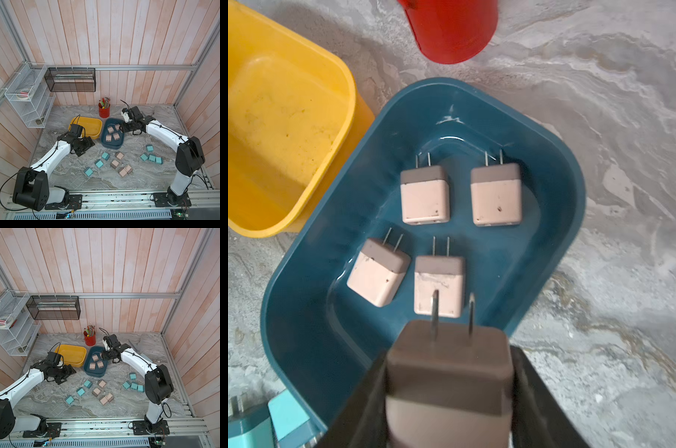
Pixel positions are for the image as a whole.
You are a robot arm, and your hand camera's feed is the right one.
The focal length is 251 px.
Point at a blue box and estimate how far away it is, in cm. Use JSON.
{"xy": [294, 272], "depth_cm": 20.6}
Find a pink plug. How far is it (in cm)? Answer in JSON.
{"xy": [448, 361], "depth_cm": 7.5}
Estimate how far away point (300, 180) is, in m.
0.283
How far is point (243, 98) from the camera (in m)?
0.317
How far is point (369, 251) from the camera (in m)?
0.224
